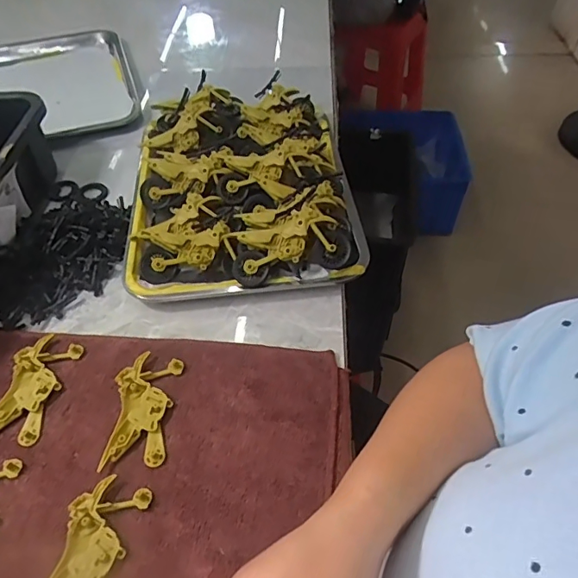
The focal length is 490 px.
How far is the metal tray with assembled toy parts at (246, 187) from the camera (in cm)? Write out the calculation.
Edges: (125, 253), (369, 253)
Actual size ≈ 29.5 cm
Apparent size = 369 - 125 = 244 px
Depth = focal length × actual size / apparent size = 490 × 29.5 / 244 = 59.2 cm
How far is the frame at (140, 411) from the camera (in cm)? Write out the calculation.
Edges: (172, 358), (149, 468)
Actual size ≈ 9.5 cm
Apparent size = √((172 - 149)² + (468 - 358)²) = 112 px
Depth = focal length × actual size / apparent size = 490 × 9.5 / 112 = 41.6 cm
